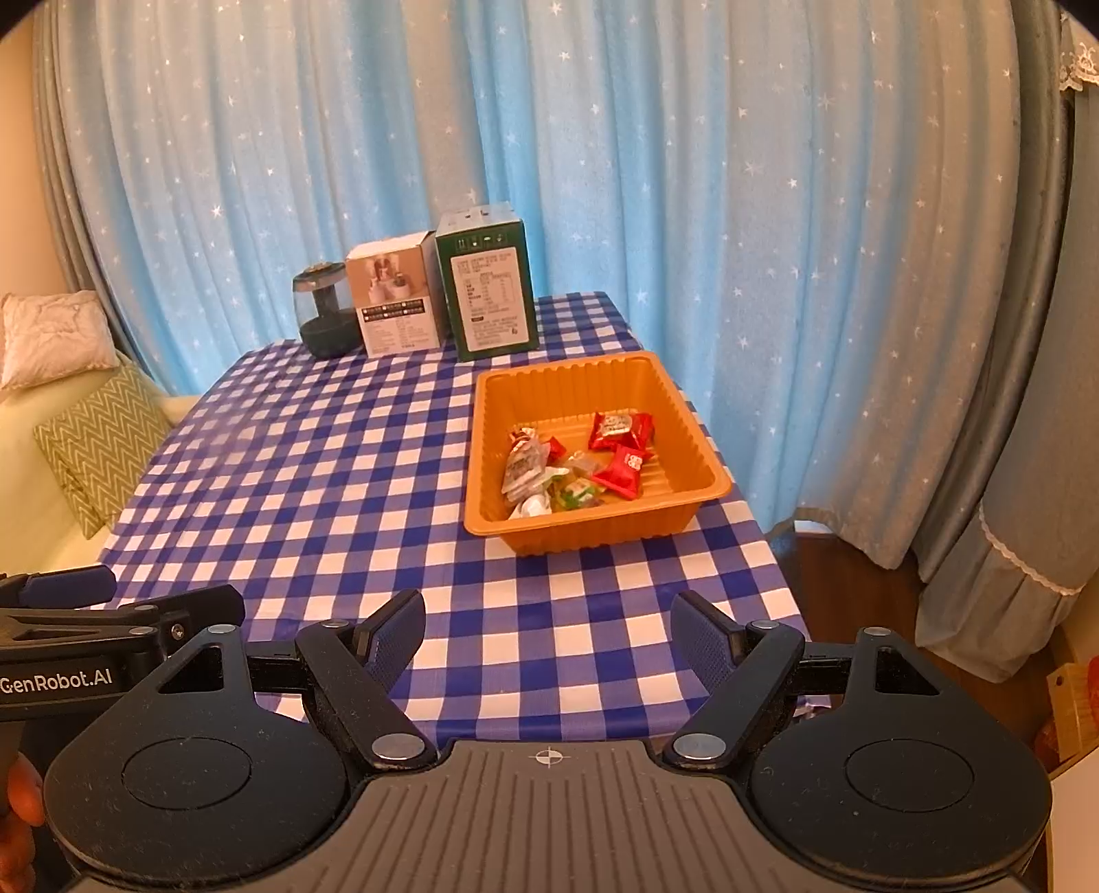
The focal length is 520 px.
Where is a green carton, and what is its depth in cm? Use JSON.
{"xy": [479, 243], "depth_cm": 65.7}
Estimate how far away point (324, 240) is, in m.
0.998
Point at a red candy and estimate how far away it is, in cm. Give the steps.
Position in the image: (619, 475)
Edges: (612, 490), (633, 448)
Apparent span = √((633 - 612)² + (490 - 448)²) = 47 px
Real span ≈ 4.7 cm
Depth = focal length · real span / apparent span = 520 · 4.7 / 47 = 52.0 cm
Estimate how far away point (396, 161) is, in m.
0.926
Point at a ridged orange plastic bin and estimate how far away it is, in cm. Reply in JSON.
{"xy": [558, 398], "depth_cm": 60.2}
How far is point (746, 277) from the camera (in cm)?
90.9
